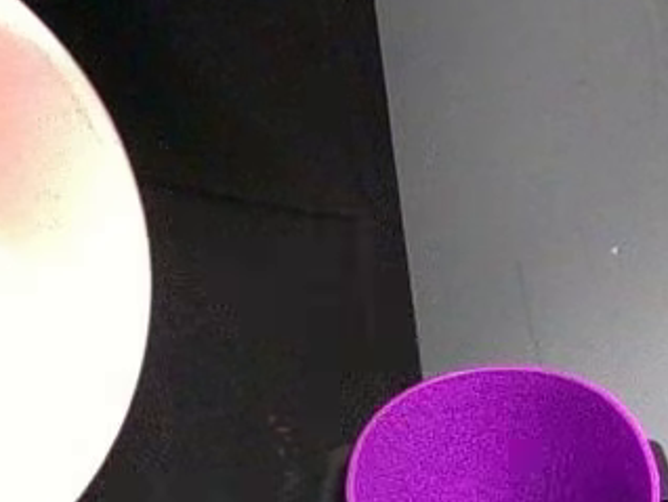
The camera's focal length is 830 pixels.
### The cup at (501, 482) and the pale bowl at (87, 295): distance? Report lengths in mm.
roughly 104 mm

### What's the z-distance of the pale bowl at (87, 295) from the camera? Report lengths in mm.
I'd say 202 mm.

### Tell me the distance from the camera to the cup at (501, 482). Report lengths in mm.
About 161 mm from the camera.

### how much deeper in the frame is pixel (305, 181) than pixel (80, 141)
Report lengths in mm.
Around 253 mm deeper.

